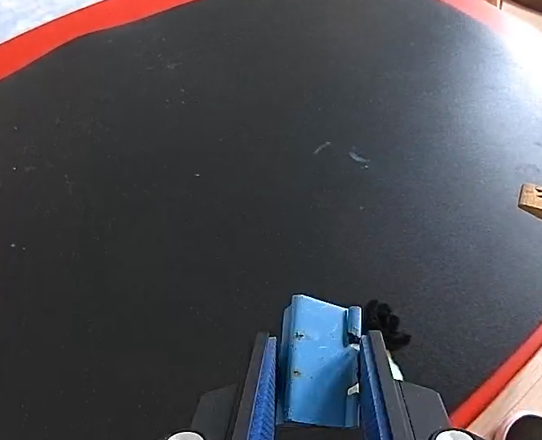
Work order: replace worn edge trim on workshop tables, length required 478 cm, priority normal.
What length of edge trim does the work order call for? 478 cm
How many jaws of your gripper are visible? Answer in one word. Two
Of the point at pixel (312, 376) and the spot at (474, 44), is the latter farther from the camera? yes
how far away is the point at pixel (312, 376) from the spot at (385, 312)
(Unit: inches) roughly 5.0 inches
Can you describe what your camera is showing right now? I'm looking down at a black surface with a red border, marked with a few pale scuffs and specks. Between my gripper's jaws is a worn blue object, with something dark and fuzzy just beside it. A bit of a wooden item pokes in at the right edge.
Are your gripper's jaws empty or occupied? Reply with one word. Occupied
